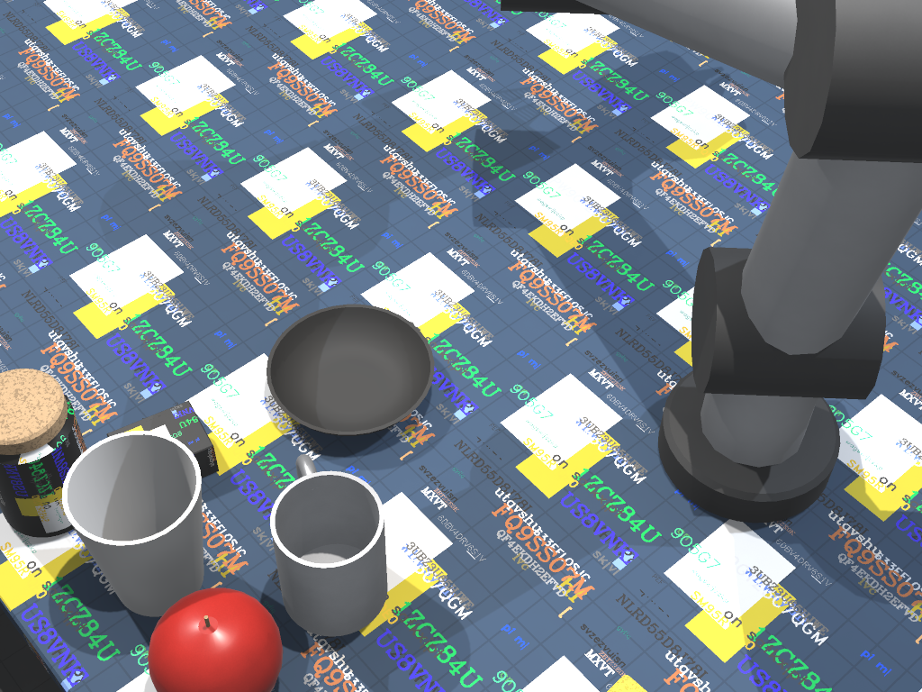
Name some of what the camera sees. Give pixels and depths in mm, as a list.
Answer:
- bowl [350, 369]: 1027 mm
- jar [36, 451]: 860 mm

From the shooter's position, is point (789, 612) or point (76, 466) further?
point (789, 612)

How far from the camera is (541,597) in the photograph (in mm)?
909

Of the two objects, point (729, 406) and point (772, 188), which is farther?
point (772, 188)

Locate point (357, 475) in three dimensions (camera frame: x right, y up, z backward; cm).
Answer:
(-7.4, -9.3, -97.0)

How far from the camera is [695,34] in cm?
74.0

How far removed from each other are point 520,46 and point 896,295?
43.2cm

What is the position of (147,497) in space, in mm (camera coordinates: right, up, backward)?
(-209, -101, -895)

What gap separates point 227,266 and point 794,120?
1.893 feet

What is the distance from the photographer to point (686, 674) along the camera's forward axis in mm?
875

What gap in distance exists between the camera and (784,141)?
1.209 m

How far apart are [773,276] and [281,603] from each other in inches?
15.36

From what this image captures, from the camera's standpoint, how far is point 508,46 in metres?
1.288

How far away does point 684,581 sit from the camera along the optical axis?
3.015 ft

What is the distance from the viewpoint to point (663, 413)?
97.3 centimetres

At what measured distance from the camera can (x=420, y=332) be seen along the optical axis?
1.021 meters

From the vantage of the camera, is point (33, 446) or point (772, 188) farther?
point (772, 188)

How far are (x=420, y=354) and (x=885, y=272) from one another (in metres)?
0.396
